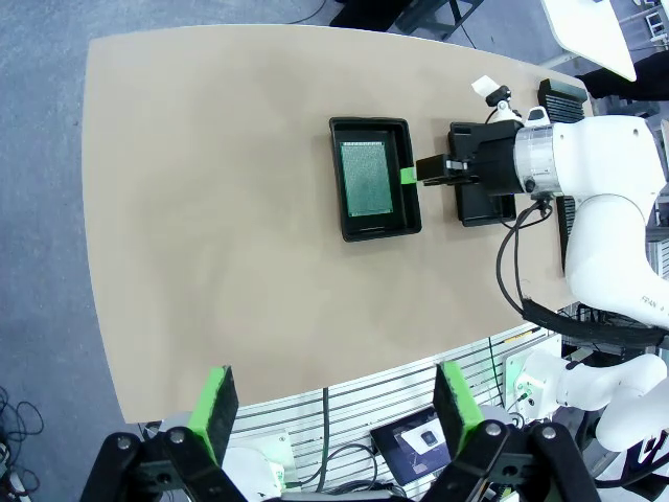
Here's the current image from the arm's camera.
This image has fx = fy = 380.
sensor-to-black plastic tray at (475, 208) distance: 0.678 m.
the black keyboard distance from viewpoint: 0.753 m.
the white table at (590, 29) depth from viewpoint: 0.888 m.
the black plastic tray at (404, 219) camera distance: 0.621 m.
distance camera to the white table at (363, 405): 0.760 m.
